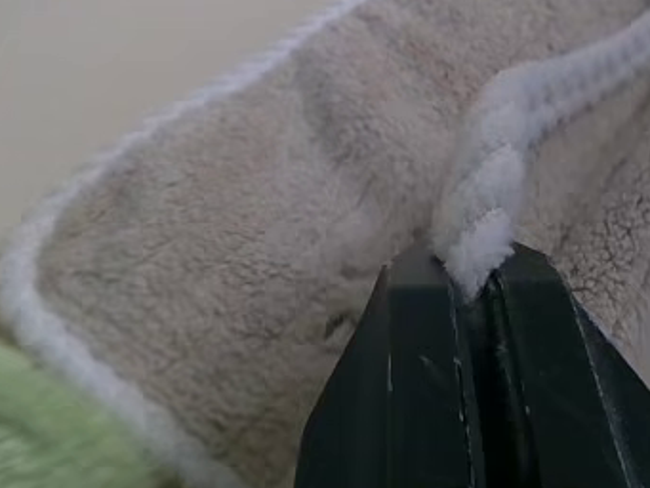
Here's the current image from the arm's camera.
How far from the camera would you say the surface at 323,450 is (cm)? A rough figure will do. 6 cm
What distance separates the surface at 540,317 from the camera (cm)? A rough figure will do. 7 cm
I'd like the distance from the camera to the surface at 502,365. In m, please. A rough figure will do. 0.07 m
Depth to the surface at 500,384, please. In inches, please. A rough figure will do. 3 in
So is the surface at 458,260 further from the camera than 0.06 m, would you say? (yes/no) yes
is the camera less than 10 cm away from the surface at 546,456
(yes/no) yes
